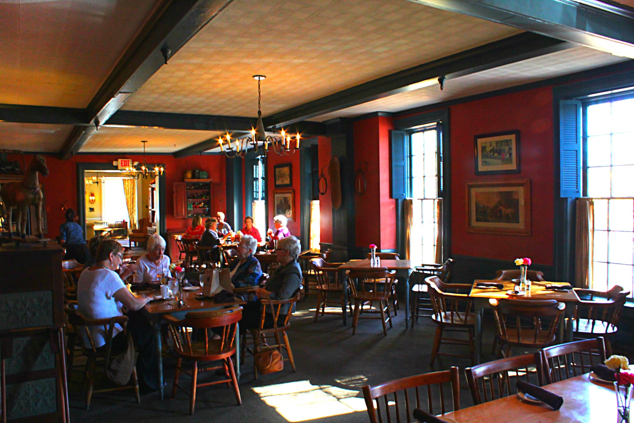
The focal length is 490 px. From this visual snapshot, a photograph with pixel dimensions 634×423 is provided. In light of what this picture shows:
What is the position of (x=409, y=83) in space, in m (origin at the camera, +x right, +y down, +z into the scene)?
(1.00, -1.40, 5.30)

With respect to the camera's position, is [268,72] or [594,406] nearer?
[594,406]

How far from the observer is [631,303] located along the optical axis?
5273mm

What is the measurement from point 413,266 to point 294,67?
388 cm

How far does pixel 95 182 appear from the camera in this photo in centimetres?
1966

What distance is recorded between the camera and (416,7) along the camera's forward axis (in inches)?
138

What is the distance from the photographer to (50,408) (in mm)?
3100

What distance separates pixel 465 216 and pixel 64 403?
5560 mm

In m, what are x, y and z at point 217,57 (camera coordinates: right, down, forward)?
(-0.94, -1.46, 4.61)

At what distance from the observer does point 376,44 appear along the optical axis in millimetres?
4320

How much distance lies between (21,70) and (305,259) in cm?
491

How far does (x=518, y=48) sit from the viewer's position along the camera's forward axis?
4223 mm

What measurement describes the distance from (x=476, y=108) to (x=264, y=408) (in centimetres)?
492

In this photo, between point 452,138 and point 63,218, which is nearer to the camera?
point 452,138

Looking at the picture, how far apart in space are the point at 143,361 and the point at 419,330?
3.48 m

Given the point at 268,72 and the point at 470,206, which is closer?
the point at 268,72

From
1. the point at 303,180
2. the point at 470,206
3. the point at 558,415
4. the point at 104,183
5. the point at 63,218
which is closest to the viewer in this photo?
the point at 558,415

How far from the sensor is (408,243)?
8.19 m

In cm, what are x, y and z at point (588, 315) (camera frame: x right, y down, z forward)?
(285, 109, 511)

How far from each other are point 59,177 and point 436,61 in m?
11.5

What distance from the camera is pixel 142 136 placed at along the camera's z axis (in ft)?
34.1

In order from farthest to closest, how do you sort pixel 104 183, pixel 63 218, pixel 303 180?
pixel 104 183 → pixel 63 218 → pixel 303 180

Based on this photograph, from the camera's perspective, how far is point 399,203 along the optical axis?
8266 mm
